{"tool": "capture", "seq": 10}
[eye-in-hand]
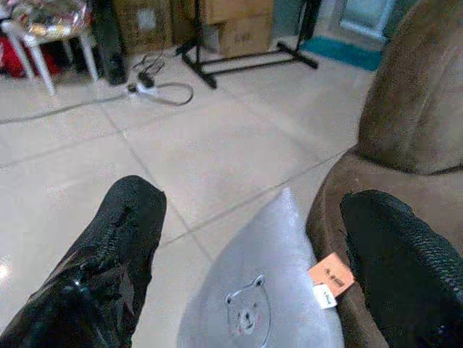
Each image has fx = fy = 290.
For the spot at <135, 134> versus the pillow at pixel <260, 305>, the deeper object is the spot at <135, 134>.
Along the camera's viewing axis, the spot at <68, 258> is 61 mm out.
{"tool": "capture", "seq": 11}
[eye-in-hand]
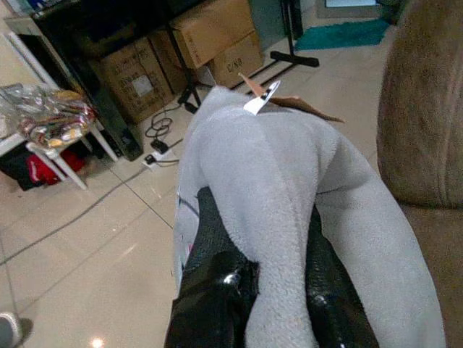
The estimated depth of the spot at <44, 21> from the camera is 1009 mm.
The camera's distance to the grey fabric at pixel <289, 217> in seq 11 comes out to 59 mm.
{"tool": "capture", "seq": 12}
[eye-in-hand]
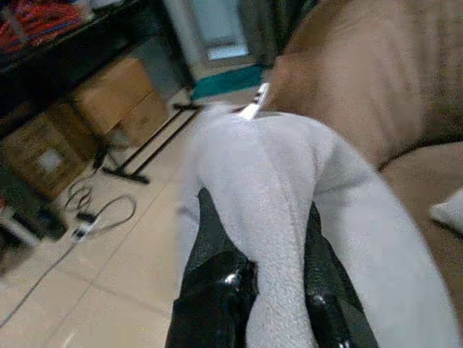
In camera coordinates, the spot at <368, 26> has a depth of 522 mm.
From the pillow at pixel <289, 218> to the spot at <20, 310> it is 1395 mm.
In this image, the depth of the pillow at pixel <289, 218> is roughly 59 mm.
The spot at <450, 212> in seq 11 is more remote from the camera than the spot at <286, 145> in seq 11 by 326 mm.
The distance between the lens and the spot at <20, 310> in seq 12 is 1083 mm.
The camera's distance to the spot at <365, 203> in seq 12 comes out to 120 mm.
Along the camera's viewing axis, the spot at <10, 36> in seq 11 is 1256 mm out.
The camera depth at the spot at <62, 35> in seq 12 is 1182 mm.
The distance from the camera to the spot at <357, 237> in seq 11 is 108 mm.
